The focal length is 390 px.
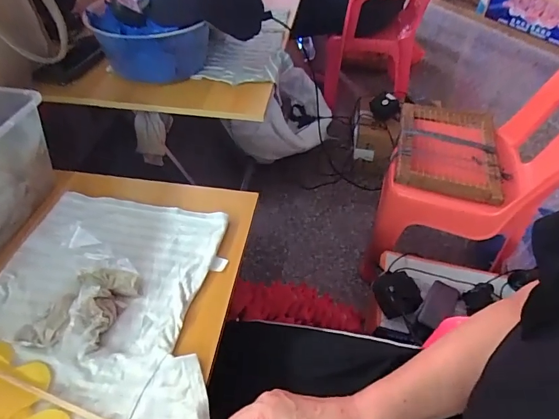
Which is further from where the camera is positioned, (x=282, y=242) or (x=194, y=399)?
(x=282, y=242)

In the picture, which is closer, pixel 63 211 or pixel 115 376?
pixel 115 376

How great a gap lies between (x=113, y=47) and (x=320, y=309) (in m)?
0.682

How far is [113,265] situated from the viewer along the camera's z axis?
0.466 m

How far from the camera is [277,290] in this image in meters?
0.891

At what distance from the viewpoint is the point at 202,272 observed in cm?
48.8

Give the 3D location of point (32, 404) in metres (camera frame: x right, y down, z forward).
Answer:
(-0.239, 0.189, 0.378)

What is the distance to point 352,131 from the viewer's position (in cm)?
136.4

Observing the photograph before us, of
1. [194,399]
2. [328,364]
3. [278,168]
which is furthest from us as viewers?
[278,168]

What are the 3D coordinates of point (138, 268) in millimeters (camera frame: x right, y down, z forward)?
(-179, 75, 495)

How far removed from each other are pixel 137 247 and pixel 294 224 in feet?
2.385

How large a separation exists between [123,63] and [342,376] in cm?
64.5

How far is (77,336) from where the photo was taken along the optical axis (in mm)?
408

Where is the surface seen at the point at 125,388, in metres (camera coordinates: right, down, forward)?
(-0.157, 0.182, 0.397)

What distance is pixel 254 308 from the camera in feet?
2.805

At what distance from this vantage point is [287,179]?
1.323m

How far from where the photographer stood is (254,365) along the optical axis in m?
0.471

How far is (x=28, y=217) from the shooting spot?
542 mm

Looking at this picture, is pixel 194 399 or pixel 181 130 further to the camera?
pixel 181 130

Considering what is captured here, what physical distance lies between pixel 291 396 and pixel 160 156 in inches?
27.22

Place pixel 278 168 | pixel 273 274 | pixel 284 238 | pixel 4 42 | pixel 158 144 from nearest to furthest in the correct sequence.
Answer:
1. pixel 4 42
2. pixel 158 144
3. pixel 273 274
4. pixel 284 238
5. pixel 278 168

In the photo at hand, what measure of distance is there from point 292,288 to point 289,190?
0.465 metres

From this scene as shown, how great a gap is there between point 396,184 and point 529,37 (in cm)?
198.0
